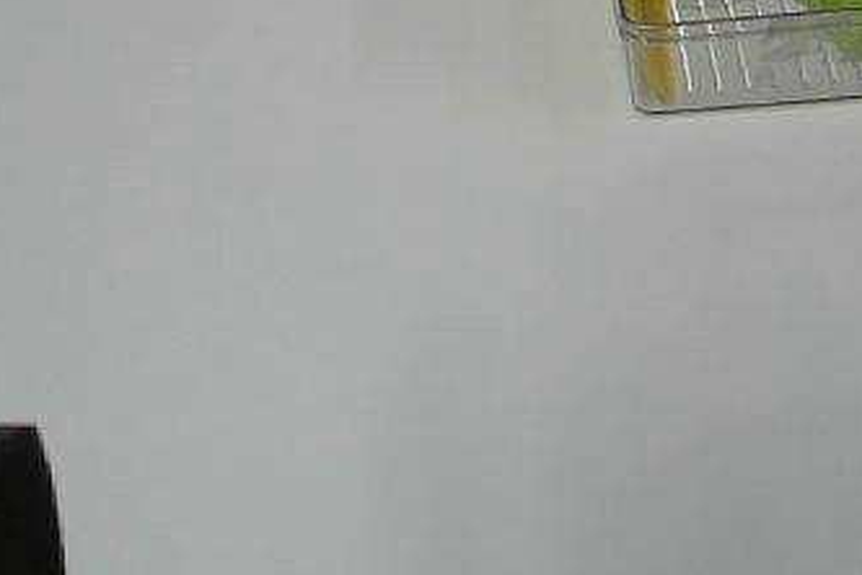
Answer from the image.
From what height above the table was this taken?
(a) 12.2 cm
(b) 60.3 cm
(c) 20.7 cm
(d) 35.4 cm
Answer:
(d) 35.4 cm
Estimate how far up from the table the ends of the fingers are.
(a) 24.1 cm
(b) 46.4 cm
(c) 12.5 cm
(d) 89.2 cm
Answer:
(a) 24.1 cm
